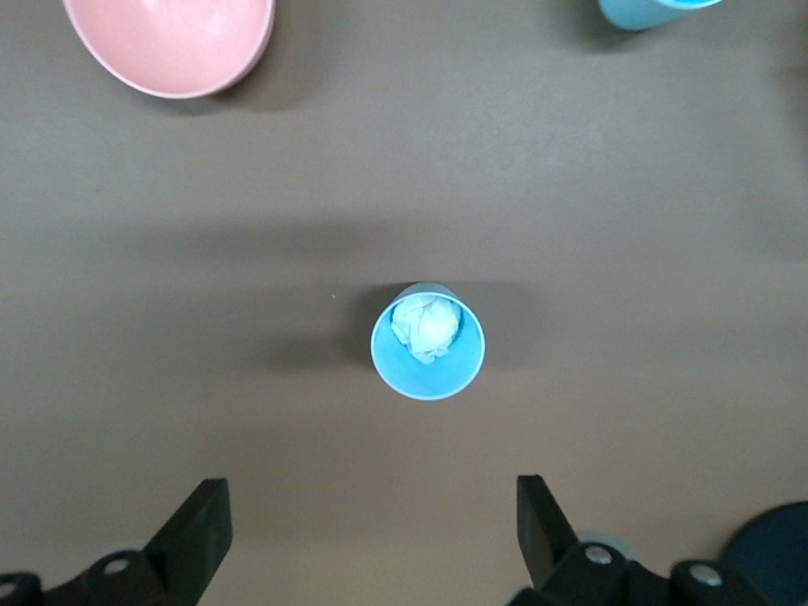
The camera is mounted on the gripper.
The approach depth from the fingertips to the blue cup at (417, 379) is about 19.9 centimeters.
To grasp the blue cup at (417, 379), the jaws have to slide right.
